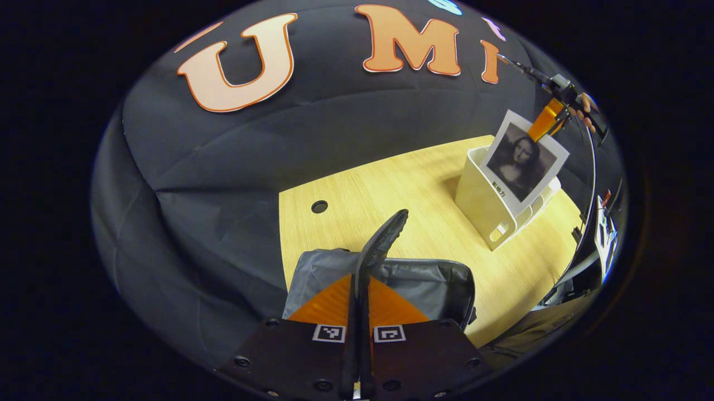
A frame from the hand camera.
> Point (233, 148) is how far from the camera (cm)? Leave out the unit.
42.4
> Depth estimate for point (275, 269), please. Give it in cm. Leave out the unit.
80.7
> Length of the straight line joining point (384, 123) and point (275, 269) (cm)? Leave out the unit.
90.4
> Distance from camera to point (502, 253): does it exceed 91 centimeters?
no
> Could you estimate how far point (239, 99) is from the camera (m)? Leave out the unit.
0.307
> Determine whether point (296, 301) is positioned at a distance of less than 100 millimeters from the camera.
no
